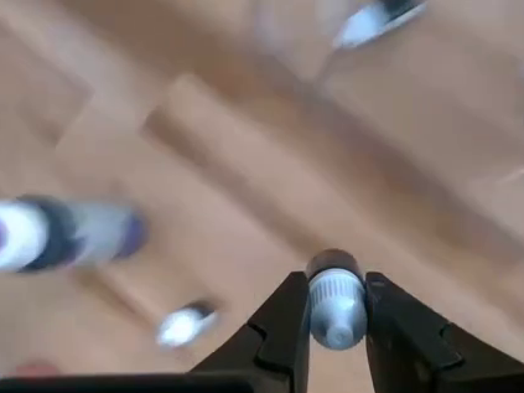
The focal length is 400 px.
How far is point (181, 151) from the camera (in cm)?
24.8
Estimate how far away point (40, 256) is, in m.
0.170
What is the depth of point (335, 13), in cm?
23.8
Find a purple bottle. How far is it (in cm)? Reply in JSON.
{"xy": [27, 234], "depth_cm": 16.3}
